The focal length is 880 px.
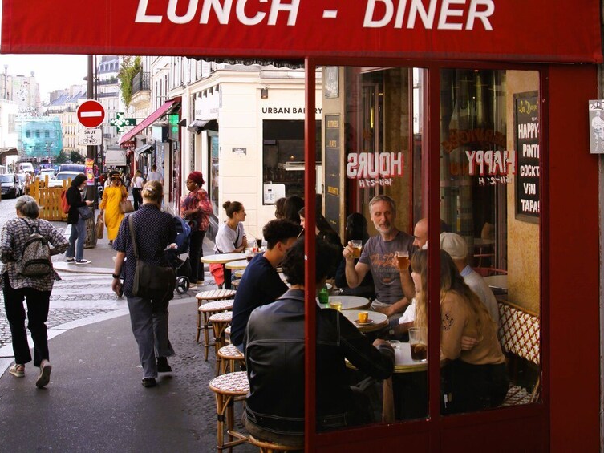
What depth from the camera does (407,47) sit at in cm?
490

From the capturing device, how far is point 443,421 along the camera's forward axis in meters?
5.10

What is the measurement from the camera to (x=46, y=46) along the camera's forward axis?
441cm

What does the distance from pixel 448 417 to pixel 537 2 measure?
2460mm

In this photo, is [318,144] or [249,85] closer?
[318,144]

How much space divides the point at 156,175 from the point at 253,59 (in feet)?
86.8

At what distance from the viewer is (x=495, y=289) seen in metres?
5.49

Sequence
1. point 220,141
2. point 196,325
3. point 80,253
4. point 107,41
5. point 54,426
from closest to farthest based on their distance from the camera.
point 107,41 < point 54,426 < point 196,325 < point 80,253 < point 220,141

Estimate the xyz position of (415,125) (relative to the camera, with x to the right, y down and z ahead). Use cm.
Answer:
(70, -62, 542)

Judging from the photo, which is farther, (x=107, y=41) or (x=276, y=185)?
(x=276, y=185)

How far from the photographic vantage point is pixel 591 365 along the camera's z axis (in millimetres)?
5324

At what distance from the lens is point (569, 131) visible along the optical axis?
206 inches

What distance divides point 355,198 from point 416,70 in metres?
1.22

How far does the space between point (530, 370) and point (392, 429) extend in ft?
3.38

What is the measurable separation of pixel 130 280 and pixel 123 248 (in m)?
0.28

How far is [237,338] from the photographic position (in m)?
5.54

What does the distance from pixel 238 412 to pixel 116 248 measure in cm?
180

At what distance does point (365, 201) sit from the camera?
19.8 feet

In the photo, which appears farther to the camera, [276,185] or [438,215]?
[276,185]

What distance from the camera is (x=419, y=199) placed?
5228mm

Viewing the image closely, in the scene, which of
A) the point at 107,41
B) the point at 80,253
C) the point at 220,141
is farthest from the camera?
the point at 220,141

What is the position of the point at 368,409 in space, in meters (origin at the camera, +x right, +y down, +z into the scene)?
(0.38, 1.03, 4.97)

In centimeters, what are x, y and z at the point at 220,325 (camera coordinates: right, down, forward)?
(-74, 90, 802)
